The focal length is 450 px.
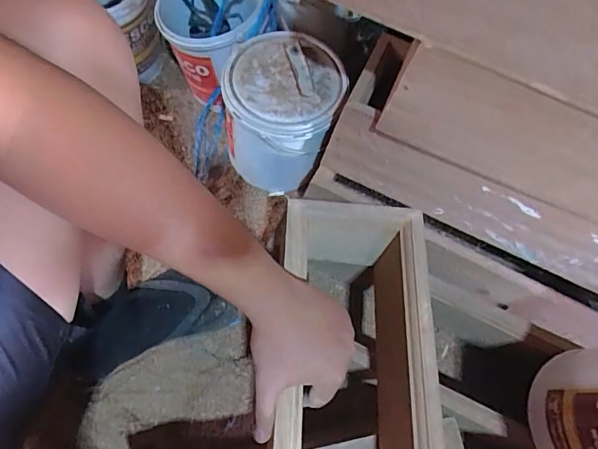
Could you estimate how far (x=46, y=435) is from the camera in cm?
58.7

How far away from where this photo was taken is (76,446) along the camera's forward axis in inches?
23.34

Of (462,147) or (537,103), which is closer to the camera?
(537,103)

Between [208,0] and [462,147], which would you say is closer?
[462,147]

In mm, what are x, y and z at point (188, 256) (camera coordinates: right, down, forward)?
(-83, 24, 329)

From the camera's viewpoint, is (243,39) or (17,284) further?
(243,39)

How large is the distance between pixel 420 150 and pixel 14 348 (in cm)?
45.5

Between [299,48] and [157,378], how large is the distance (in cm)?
51.0

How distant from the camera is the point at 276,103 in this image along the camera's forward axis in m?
0.59

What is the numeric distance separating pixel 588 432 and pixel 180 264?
430 mm

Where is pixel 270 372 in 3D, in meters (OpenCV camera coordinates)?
(-0.026, 0.129, 0.389)

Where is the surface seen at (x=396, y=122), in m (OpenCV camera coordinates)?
(0.104, -0.110, 0.499)

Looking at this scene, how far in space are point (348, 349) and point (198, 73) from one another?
51.8cm

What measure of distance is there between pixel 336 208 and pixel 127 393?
412mm

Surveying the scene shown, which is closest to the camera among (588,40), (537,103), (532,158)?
(588,40)

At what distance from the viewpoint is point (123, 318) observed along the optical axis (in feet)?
2.02

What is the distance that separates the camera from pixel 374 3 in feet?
1.28

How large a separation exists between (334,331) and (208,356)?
32.8cm

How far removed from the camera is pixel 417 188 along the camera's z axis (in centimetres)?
59.8

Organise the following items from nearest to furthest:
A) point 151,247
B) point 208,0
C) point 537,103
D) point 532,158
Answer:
point 151,247 → point 537,103 → point 532,158 → point 208,0

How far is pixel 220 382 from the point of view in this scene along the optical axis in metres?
0.64

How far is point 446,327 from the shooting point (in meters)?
0.71

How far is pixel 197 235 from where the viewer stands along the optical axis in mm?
329
